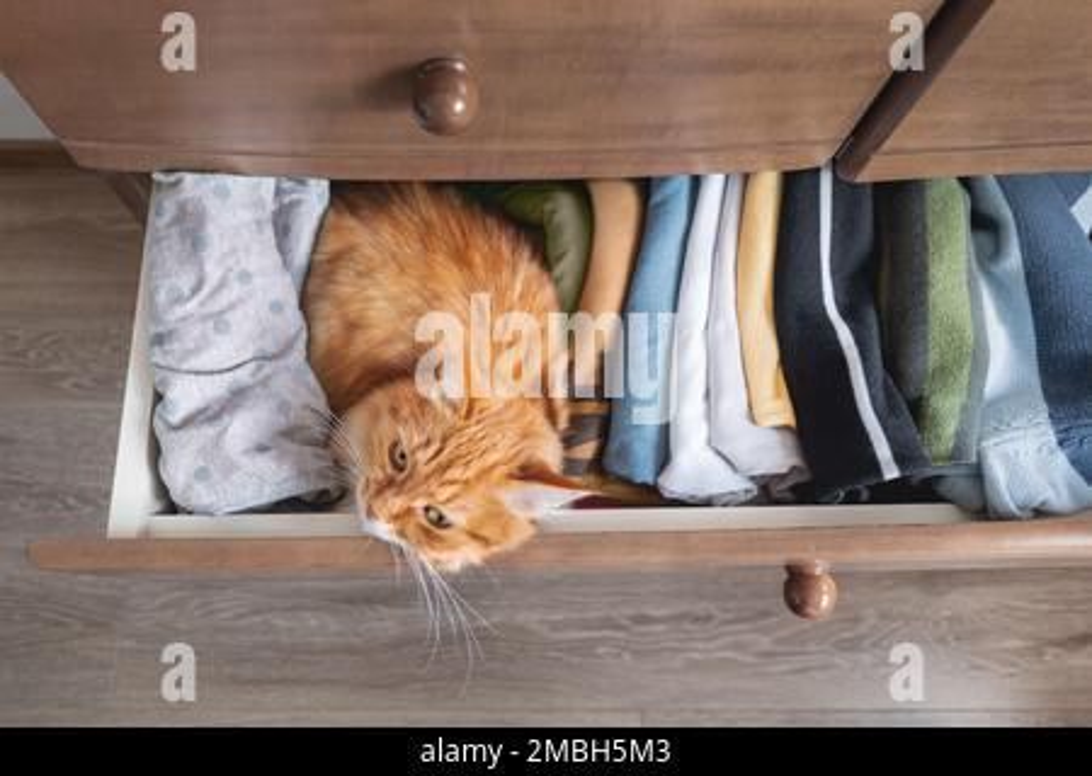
Give me the longest visible dimension of the folded clothes seen at 234,340.

approximately 1.0 feet

Tell me the width of the ginger cat in the real world.

approximately 0.7 feet

What would you say the width of the folded clothes seen at 234,340 is?

approximately 0.5 feet

0.2 feet of clearance, enough for the striped folded fabric? (yes/no)

no

Measure the striped folded fabric for me, longest side.

approximately 0.9 feet

